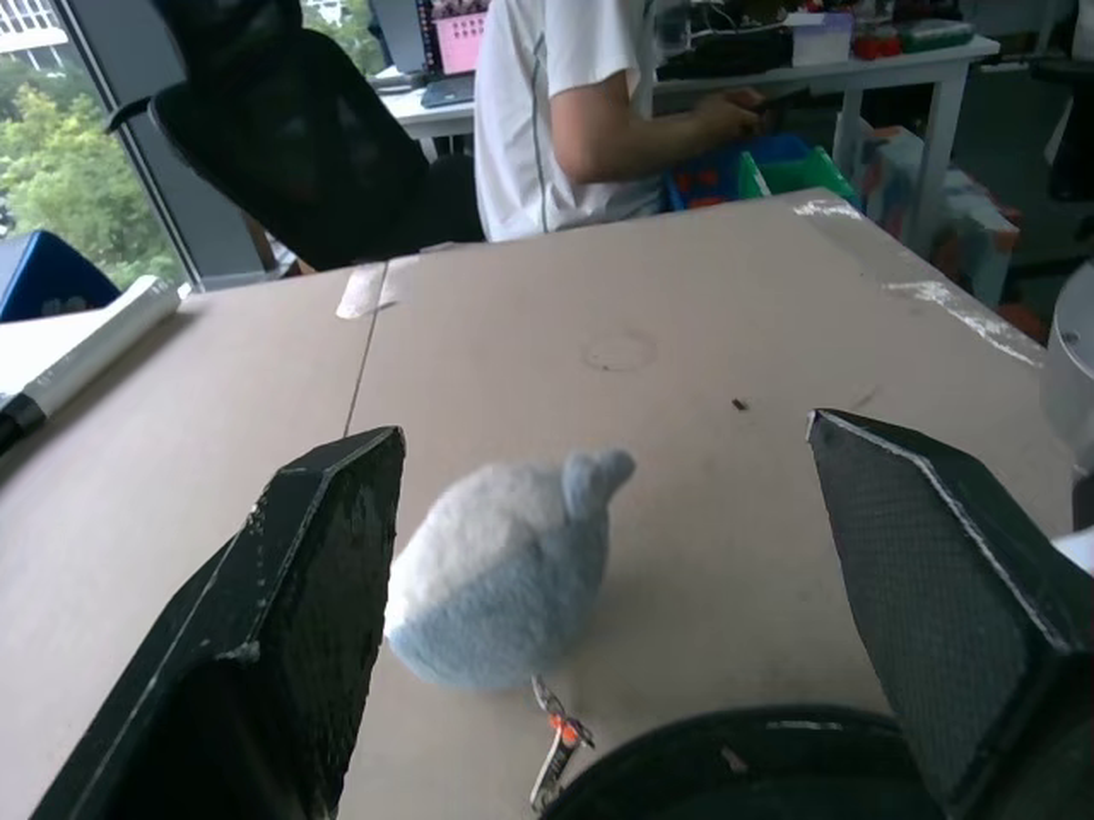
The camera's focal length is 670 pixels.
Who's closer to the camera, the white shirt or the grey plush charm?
The grey plush charm.
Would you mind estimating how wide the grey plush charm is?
6.2 centimeters.
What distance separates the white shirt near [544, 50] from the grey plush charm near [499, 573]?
81.5 centimeters.
